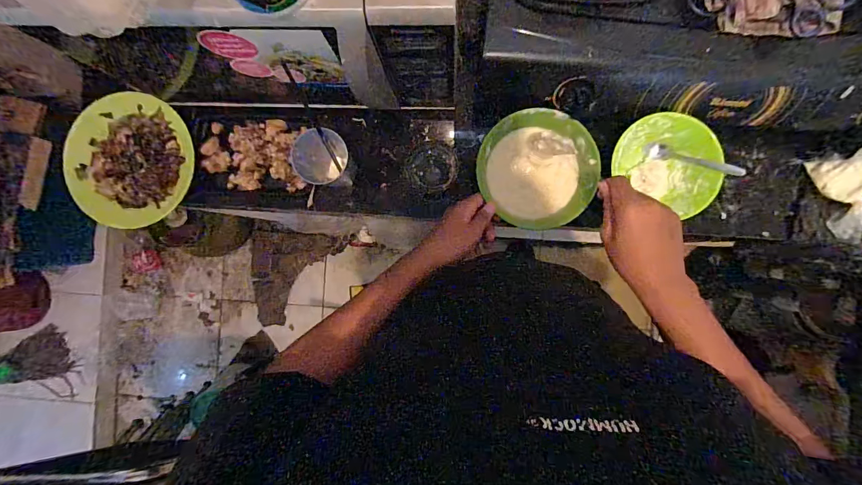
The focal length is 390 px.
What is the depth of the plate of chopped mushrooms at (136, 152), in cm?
63.5
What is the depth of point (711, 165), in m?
0.559
